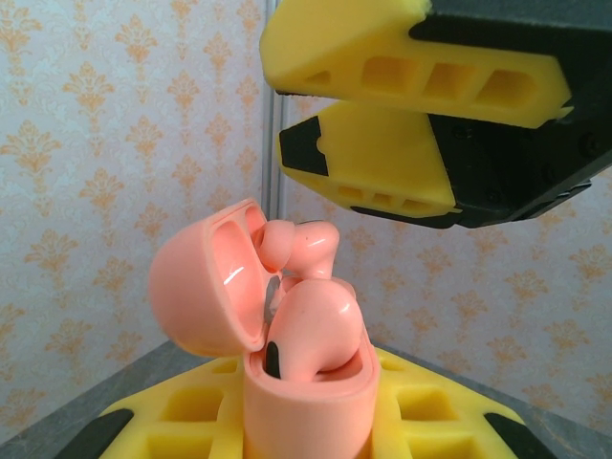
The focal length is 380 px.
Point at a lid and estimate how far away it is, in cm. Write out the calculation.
Position in the image: (208, 279)
Edges: (197, 222), (233, 353)
Apparent span = √((233 − 197)² + (353 − 222)²) = 136 px
True span ≈ 2.4 cm
Depth = focal length × true span / apparent span = 380 × 2.4 / 136 = 6.7 cm
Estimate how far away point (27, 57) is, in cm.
38.2
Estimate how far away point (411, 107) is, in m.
0.082
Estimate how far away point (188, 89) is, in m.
0.559
